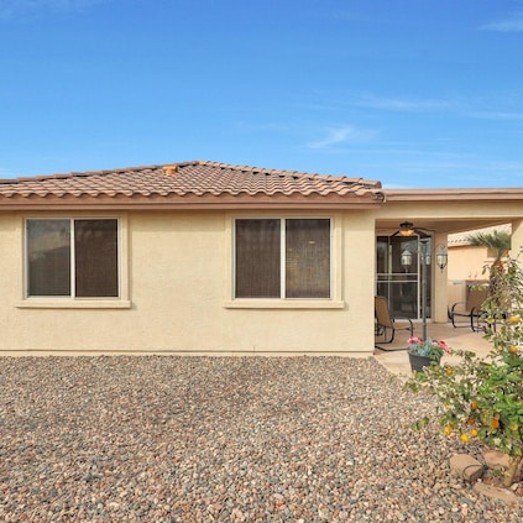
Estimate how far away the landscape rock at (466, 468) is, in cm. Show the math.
Edges: (449, 467), (484, 467)
Physical span: about 29.6 cm
Apparent span = 484 - 449 = 35 px
Focal length: about 400 px
Depth = focal length * physical span / apparent span = 400 * 29.6 / 35 = 338.3 cm
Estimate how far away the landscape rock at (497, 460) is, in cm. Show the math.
Edges: (483, 459), (509, 459)
Physical span: about 22.1 cm
Apparent span = 509 - 483 = 26 px
Depth = focal length * physical span / apparent span = 400 * 22.1 / 26 = 340.0 cm
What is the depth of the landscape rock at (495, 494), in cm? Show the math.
Edges: (473, 486), (518, 499)
Physical span: about 37.0 cm
Apparent span = sqrt((518 - 473)^2 + (499 - 486)^2) = 47 px
Depth = focal length * physical span / apparent span = 400 * 37.0 / 47 = 314.9 cm
